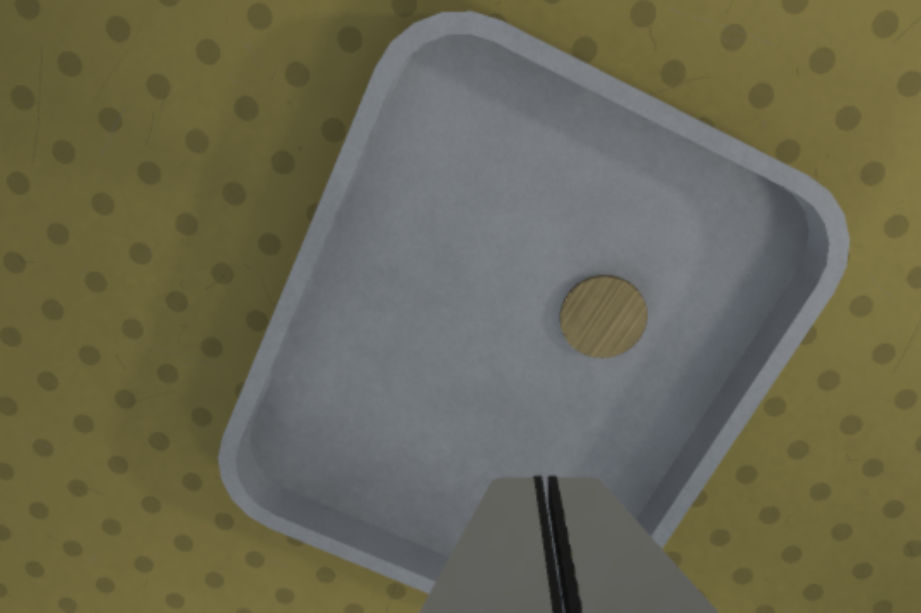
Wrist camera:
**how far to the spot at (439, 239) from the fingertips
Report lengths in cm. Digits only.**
8

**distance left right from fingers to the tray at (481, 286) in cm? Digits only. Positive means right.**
-1

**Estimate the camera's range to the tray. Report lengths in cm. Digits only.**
19

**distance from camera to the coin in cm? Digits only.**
19

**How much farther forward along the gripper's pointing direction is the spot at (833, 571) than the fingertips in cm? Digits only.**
8

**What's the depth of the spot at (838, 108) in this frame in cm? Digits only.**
18

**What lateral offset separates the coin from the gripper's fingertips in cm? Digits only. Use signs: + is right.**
+2

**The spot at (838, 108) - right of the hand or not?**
yes

